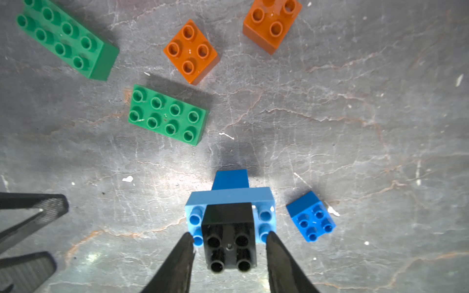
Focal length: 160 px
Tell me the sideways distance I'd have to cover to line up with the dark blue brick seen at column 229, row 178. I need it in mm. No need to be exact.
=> 1 mm left
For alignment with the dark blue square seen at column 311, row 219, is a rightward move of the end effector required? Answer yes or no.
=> yes
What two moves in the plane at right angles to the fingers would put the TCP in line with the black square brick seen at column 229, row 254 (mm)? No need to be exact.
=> 1 mm left; 10 mm down
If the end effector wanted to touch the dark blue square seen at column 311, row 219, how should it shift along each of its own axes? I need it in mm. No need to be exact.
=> 77 mm right; 41 mm down; 49 mm forward
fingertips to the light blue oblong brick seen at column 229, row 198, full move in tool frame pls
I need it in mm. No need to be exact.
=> 1 mm left; 3 mm up; 29 mm forward
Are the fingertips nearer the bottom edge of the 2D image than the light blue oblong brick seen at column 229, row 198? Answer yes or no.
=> yes
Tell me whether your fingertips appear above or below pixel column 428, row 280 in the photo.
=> above
